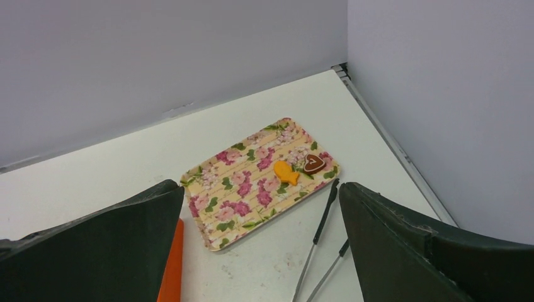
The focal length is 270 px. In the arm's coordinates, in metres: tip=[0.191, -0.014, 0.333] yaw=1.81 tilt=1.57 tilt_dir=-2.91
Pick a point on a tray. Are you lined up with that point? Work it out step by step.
Tray: at (252, 182)
Spot straight below the gripper: below the image
Gap right in the image ≈ -0.102 m
Gap up in the image ≈ 0.237 m
Image right, in the arm's axes = (cos(yaw), sin(yaw)) = (cos(1.81), sin(1.81)) = (-0.237, 0.972)
Image up, in the arm's axes = (-sin(yaw), cos(yaw)) = (-0.972, -0.237)
Move = gap right · image right + gap up · image up = -0.102 · (-0.237, 0.972) + 0.237 · (-0.972, -0.237) = (-0.206, -0.155) m
Goal = tip + move = (0.191, -0.014) + (-0.206, -0.155) = (-0.015, -0.169) m
Length of the move = √((-0.206)² + (-0.155)²) = 0.258 m
Lined up (within 0.02 m)? 0.258 ≥ 0.02, so no
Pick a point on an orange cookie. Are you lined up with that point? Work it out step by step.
Orange cookie: at (286, 172)
Spot straight below the gripper: below the image
Gap right in the image ≈ -0.029 m
Gap up in the image ≈ 0.242 m
Image right, in the arm's axes = (cos(yaw), sin(yaw)) = (cos(1.81), sin(1.81)) = (-0.237, 0.972)
Image up, in the arm's axes = (-sin(yaw), cos(yaw)) = (-0.972, -0.237)
Move = gap right · image right + gap up · image up = -0.029 · (-0.237, 0.972) + 0.242 · (-0.972, -0.237) = (-0.228, -0.086) m
Goal = tip + move = (0.191, -0.014) + (-0.228, -0.086) = (-0.037, -0.100) m
Length of the move = √((-0.228)² + (-0.086)²) = 0.244 m
Lined up (within 0.02 m)? 0.244 ≥ 0.02, so no
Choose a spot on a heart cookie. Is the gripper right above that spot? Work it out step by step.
Heart cookie: at (313, 163)
Spot straight below the gripper: below the image
Gap right in the image ≈ 0.028 m
Gap up in the image ≈ 0.259 m
Image right, in the arm's axes = (cos(yaw), sin(yaw)) = (cos(1.81), sin(1.81)) = (-0.237, 0.972)
Image up, in the arm's axes = (-sin(yaw), cos(yaw)) = (-0.972, -0.237)
Move = gap right · image right + gap up · image up = 0.028 · (-0.237, 0.972) + 0.259 · (-0.972, -0.237) = (-0.258, -0.034) m
Goal = tip + move = (0.191, -0.014) + (-0.258, -0.034) = (-0.067, -0.048) m
Length of the move = √((-0.258)² + (-0.034)²) = 0.260 m
Lined up (within 0.02 m)? 0.260 ≥ 0.02, so no
